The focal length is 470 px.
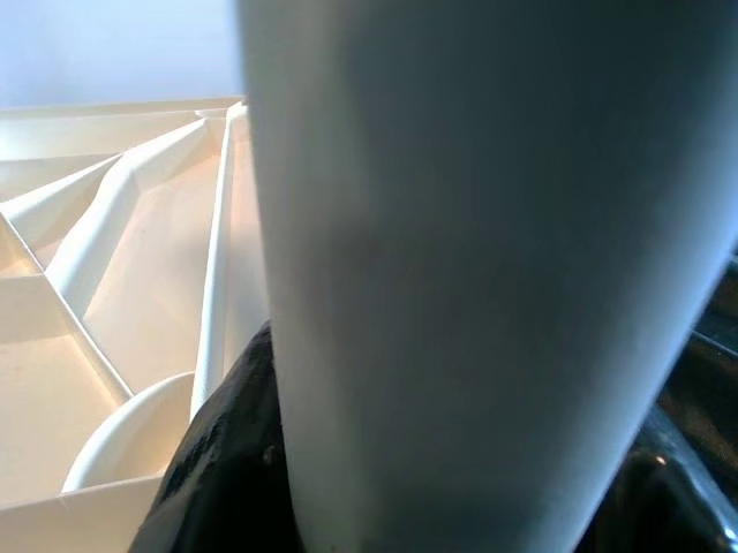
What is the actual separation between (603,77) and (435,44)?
0.015 meters

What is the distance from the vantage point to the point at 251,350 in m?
0.071

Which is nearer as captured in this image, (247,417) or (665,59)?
(665,59)

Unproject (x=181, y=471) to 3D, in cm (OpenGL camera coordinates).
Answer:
(-2.4, -2.6, -5.9)

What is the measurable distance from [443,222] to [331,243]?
14 mm

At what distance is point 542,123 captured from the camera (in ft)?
0.137

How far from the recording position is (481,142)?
1.70 inches

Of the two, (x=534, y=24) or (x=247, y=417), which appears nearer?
(x=534, y=24)

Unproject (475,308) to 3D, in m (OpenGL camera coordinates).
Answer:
(0.011, -0.004, -0.049)

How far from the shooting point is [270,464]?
6.1cm

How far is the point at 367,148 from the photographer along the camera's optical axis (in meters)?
0.048

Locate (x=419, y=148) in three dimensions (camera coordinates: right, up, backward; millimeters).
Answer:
(5, 12, -45)

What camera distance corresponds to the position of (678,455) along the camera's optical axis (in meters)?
0.060

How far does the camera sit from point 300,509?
0.207 feet

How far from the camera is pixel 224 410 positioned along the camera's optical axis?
0.205 feet

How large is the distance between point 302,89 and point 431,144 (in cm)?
1.8

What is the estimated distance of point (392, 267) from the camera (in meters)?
0.050

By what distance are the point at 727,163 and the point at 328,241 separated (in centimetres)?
4.1

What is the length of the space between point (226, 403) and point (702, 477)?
63mm
